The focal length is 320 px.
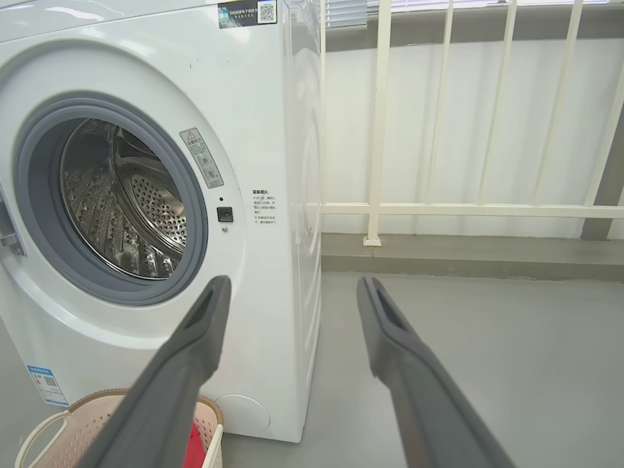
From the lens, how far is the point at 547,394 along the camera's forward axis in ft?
2.354

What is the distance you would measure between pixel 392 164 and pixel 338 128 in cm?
26.2

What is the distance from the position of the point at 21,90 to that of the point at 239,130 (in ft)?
1.107

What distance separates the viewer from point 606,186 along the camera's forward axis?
1.290 metres

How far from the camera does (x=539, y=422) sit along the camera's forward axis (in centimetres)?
64.8

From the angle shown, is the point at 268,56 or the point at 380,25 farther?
the point at 380,25

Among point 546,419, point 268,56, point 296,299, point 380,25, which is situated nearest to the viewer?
point 268,56

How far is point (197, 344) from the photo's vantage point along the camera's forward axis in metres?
0.075

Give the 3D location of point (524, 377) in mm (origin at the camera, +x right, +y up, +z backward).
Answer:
(508, -344, -771)

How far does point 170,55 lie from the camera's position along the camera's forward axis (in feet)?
1.229

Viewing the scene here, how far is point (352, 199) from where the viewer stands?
4.656ft

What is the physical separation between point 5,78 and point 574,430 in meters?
1.156

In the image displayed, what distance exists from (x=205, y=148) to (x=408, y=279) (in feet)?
3.435

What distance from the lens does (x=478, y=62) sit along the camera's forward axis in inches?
47.99

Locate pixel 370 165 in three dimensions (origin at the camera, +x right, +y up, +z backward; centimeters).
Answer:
(23.4, 27.9, -136.2)

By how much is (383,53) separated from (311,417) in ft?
3.751

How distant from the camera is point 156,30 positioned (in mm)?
368

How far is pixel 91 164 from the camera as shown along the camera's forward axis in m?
0.732

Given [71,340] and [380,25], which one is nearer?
[71,340]

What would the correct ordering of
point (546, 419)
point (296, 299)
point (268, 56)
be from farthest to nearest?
point (546, 419) > point (296, 299) > point (268, 56)

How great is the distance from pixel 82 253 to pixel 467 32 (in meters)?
1.376

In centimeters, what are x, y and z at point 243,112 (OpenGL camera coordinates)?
(-8.4, 14.5, -38.7)
